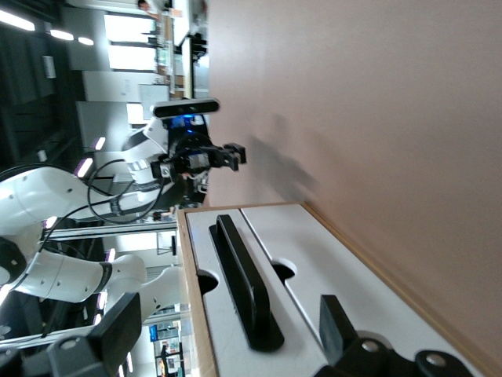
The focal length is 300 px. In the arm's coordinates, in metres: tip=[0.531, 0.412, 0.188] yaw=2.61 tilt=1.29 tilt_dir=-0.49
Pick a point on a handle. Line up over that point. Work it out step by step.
Handle: at (245, 282)
Where the gripper would land: (487, 258)
Gap right in the picture ≈ -0.078 m
Gap up in the picture ≈ -0.029 m
Picture right, in the arm's axes = (cos(yaw), sin(yaw)) = (cos(2.61), sin(2.61)) = (-0.862, 0.507)
Picture up, in the arm's axes = (-sin(yaw), cos(yaw)) = (-0.507, -0.862)
Move = gap right * picture right + gap up * picture up = -0.078 * (-0.862, 0.507) + (-0.029) * (-0.507, -0.862) = (0.082, -0.015) m
New position = tip + move = (0.531, 0.412) + (0.082, -0.015) = (0.613, 0.397) m
Length of the move = sqrt(0.082^2 + (-0.015)^2) = 0.083 m
Lined up already (within 0.02 m)? 0.083 >= 0.02, so no
